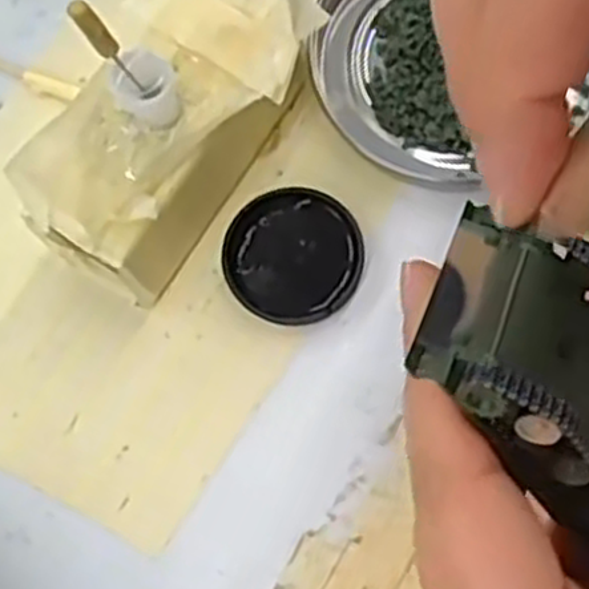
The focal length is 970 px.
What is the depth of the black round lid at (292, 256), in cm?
25.5
